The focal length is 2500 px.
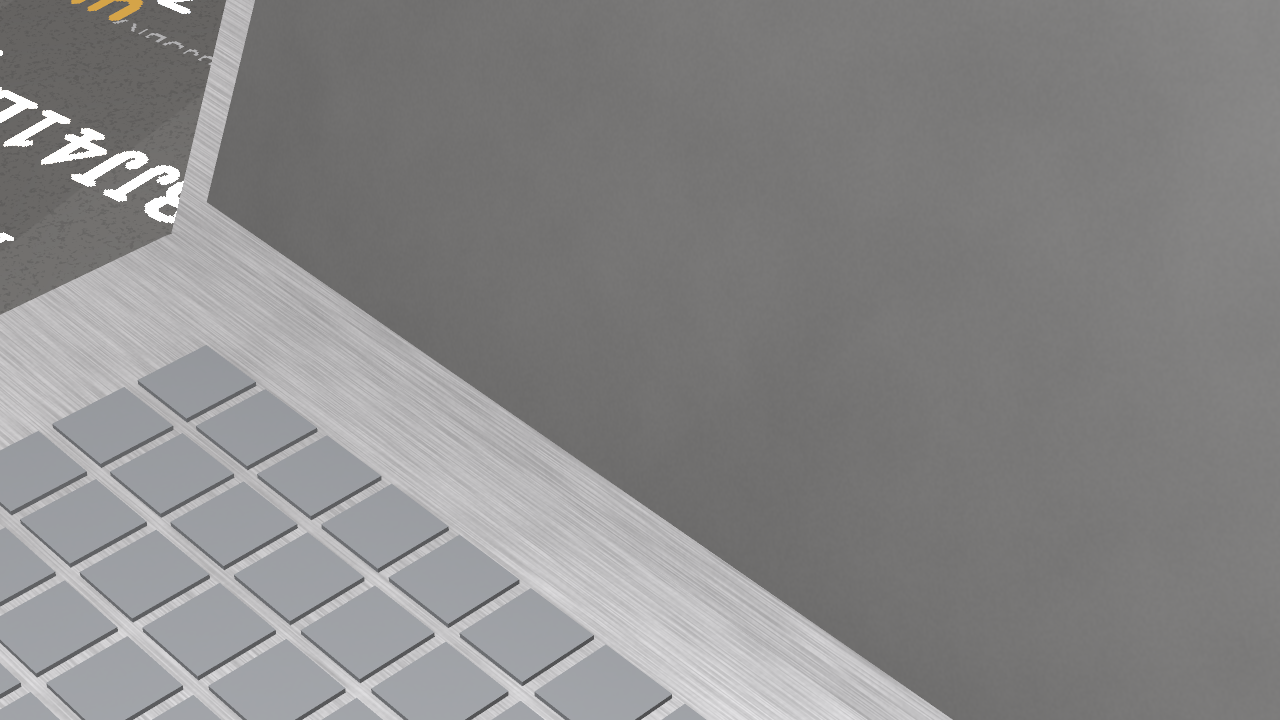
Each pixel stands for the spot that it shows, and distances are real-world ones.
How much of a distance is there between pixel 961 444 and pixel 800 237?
45 mm

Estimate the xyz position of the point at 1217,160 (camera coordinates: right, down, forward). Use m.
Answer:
(0.082, -0.028, 0.355)

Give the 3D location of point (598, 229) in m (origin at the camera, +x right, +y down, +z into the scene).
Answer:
(-0.007, -0.023, 0.437)

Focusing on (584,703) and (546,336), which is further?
(546,336)

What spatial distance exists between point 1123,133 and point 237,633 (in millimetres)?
169

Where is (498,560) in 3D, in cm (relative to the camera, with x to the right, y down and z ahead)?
(-2.5, 3.5, 43.7)

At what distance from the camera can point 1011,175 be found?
1.243ft

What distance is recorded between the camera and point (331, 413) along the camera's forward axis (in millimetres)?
470

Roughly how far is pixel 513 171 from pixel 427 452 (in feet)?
0.179

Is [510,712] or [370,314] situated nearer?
[510,712]

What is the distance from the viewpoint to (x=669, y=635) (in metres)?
0.422

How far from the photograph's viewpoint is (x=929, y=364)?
0.392 m

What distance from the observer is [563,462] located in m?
0.448

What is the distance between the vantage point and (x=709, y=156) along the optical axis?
1.374 feet

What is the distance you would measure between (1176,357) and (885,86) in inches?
2.58

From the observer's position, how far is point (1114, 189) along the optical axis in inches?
14.45

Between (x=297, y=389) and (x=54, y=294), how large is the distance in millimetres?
60

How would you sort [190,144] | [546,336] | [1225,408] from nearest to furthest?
[1225,408]
[546,336]
[190,144]

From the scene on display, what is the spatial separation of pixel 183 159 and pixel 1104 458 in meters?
0.261

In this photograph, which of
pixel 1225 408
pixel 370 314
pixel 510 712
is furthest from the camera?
pixel 370 314

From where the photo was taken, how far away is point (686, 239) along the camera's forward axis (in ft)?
1.390

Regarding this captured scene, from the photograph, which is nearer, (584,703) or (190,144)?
(584,703)

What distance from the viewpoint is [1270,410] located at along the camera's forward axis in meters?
0.353
